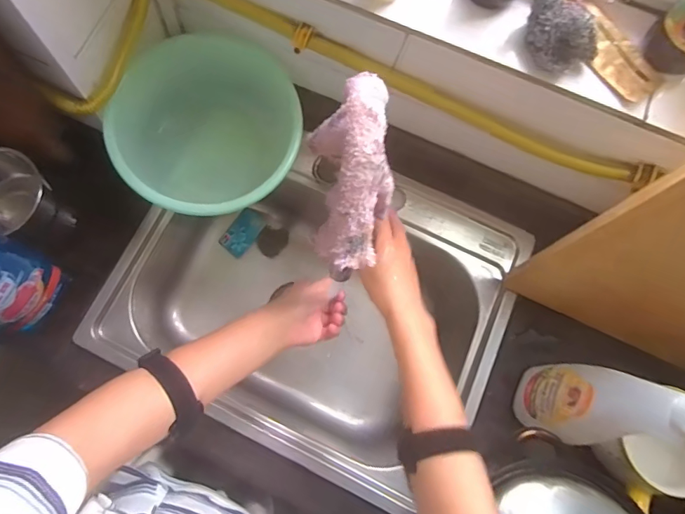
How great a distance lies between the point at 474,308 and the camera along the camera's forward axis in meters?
0.712

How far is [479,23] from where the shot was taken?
511 millimetres

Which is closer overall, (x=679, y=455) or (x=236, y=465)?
(x=236, y=465)

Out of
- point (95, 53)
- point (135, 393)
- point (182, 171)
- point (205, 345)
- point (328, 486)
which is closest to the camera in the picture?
point (135, 393)

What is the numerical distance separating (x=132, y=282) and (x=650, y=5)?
2.387 ft

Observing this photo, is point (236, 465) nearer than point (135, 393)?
No

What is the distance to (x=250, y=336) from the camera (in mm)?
451

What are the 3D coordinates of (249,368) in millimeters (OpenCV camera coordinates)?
(-95, 111, 458)

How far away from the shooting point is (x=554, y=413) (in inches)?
23.60

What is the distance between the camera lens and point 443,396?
0.440 metres

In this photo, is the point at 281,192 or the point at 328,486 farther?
the point at 281,192

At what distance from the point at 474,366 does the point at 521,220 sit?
8.85 inches

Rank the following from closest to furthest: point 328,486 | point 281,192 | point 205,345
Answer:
point 205,345 < point 328,486 < point 281,192

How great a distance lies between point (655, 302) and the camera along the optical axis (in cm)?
62.1

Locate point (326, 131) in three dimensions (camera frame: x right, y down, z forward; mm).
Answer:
(-16, -112, 404)

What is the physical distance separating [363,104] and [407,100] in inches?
11.86

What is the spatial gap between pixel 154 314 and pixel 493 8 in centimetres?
64.8

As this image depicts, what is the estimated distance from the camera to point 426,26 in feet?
1.680

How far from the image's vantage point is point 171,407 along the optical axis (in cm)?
37.9

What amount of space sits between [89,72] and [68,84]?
0.033 m

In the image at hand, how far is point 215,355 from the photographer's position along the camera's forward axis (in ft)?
1.386

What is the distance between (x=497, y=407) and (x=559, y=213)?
0.283 metres

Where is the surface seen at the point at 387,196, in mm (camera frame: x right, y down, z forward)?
(39, -56, 426)
